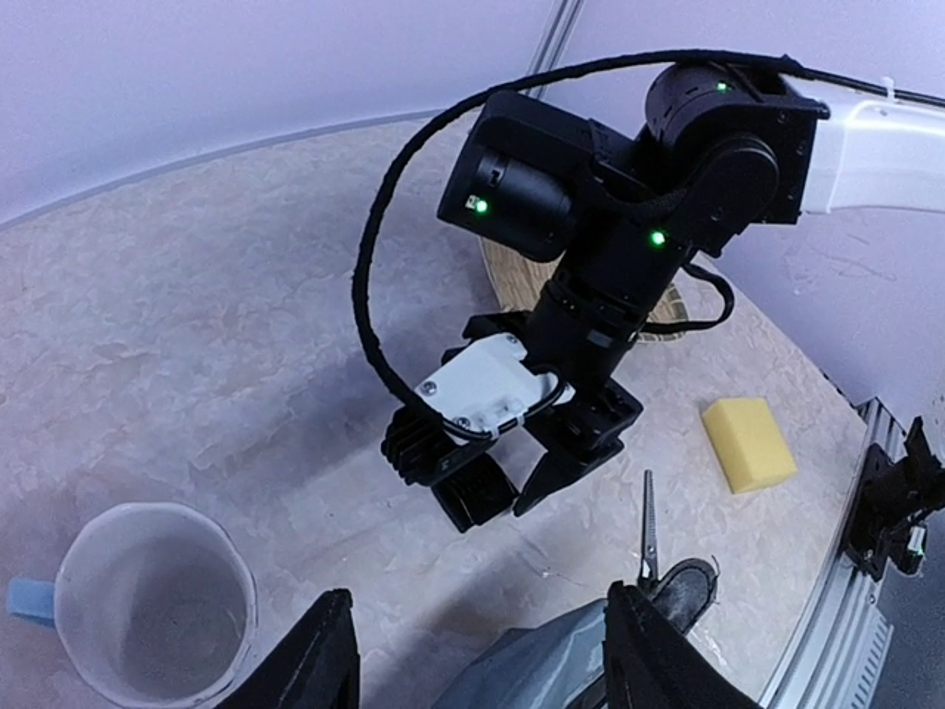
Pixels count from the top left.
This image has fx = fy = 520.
If this image were a map with north pointing up, which of the light-blue cup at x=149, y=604 or the yellow sponge would lie further north?
A) the yellow sponge B) the light-blue cup
=> A
If this image were projected onto a see-through screen, is the light-blue cup on the right or left for viewers behind the screen?
A) right B) left
=> A
When swapping the yellow sponge and the light-blue cup, which object travels toward the left of the frame: the yellow sponge or the light-blue cup?
A) the light-blue cup B) the yellow sponge
=> B
If someone denied that the yellow sponge is farther from the camera than the light-blue cup, would they be right or wrong?
A) right B) wrong
=> B
